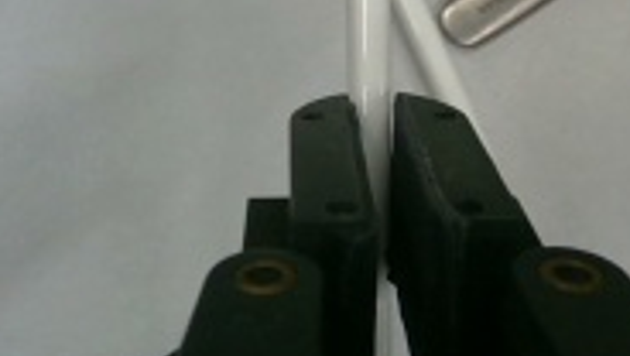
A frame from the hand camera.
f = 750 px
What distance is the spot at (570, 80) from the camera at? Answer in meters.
~0.173 m

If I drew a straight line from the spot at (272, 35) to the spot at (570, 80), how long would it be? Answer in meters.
~0.071 m

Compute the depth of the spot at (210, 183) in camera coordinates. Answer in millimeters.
~161 mm

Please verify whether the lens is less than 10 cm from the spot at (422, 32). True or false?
false

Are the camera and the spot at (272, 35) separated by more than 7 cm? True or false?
true

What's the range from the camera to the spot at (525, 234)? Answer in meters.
~0.076 m

